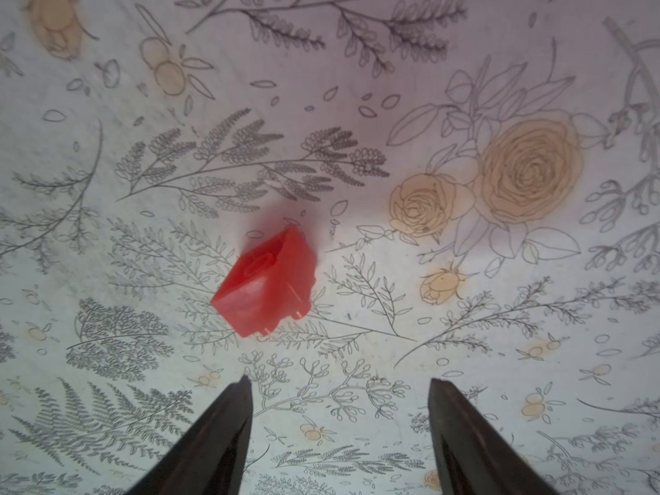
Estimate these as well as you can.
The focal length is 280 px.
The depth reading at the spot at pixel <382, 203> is 11.3 cm.
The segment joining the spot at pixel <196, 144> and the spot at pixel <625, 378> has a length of 23.8 cm.
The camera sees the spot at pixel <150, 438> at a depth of 20.3 cm.
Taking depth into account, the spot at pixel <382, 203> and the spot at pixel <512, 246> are 6.0 cm apart.
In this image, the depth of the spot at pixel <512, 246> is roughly 11.7 cm.
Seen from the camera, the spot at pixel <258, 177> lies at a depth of 11.2 cm.
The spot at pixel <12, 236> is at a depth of 13.3 cm.
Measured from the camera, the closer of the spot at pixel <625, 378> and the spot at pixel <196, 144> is the spot at pixel <196, 144>.
